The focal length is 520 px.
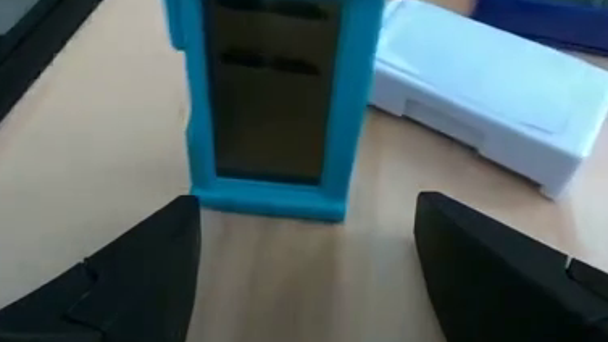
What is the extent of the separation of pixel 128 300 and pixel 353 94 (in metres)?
0.050

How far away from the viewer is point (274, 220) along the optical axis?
11.7 cm

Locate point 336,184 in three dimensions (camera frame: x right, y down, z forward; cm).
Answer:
(0.6, 0.3, 11.0)

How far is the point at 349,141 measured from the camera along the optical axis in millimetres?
101

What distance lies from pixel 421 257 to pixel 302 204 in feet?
0.086

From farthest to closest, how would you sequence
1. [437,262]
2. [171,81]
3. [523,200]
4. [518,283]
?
[171,81]
[523,200]
[437,262]
[518,283]

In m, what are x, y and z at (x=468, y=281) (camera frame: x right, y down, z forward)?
(0.027, 0.018, 0.089)

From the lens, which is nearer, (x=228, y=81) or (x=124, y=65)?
(x=228, y=81)

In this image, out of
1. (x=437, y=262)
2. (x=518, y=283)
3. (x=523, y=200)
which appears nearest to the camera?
(x=518, y=283)

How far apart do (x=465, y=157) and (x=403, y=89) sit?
0.023m

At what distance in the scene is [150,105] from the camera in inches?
5.45

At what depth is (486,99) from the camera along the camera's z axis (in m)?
0.124

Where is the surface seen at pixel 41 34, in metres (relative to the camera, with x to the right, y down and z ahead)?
(-0.081, -0.042, 0.156)

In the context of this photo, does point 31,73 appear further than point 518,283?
Yes

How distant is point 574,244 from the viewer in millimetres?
118

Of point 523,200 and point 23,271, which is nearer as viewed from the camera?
point 23,271

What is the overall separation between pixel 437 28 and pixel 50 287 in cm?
11.3

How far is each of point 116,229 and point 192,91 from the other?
39 mm

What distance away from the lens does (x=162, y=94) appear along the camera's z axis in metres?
0.142

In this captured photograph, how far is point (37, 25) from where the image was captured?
0.520ft

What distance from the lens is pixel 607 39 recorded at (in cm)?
15.9

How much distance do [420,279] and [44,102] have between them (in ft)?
0.344

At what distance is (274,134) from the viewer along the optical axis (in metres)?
0.102
